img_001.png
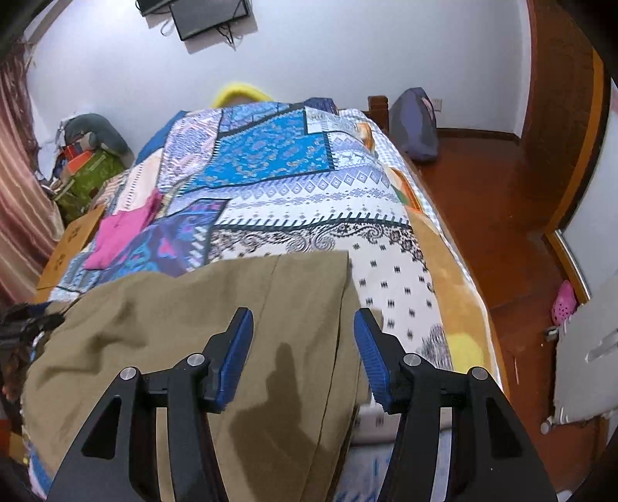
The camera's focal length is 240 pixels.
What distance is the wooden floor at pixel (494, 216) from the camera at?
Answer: Approximately 881mm
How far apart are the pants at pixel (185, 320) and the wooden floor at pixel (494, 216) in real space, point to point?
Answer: Approximately 1283mm
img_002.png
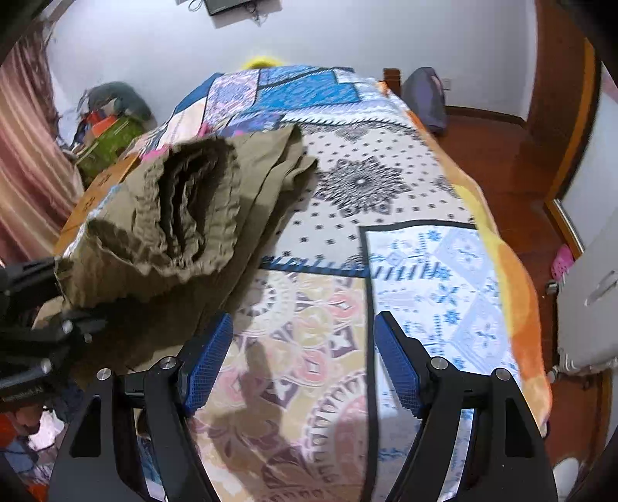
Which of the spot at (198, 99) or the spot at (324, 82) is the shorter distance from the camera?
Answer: The spot at (324, 82)
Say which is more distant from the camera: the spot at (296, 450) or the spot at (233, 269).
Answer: The spot at (233, 269)
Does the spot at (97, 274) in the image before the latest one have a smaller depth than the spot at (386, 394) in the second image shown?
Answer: No
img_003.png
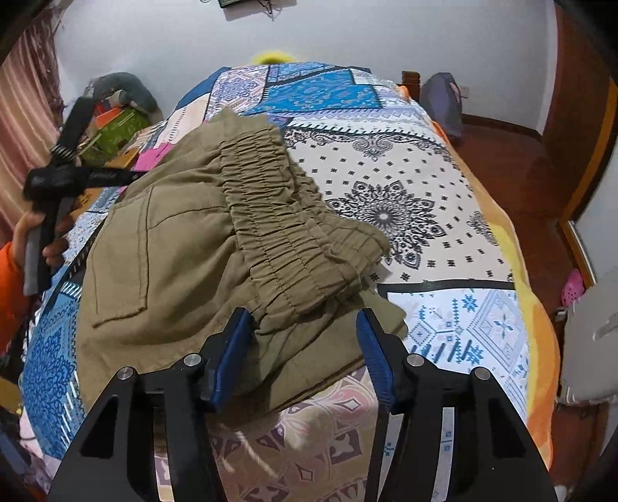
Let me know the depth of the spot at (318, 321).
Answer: Approximately 131mm
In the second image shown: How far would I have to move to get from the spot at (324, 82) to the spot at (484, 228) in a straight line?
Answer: Approximately 503mm
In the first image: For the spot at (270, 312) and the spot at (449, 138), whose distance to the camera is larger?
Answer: The spot at (449, 138)
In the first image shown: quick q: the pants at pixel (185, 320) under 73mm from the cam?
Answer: No
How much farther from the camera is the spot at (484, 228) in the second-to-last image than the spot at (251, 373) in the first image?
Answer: 57mm
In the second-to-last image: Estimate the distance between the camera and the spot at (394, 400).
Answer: Approximately 124mm
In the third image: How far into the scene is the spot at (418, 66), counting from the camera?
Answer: Approximately 1001mm
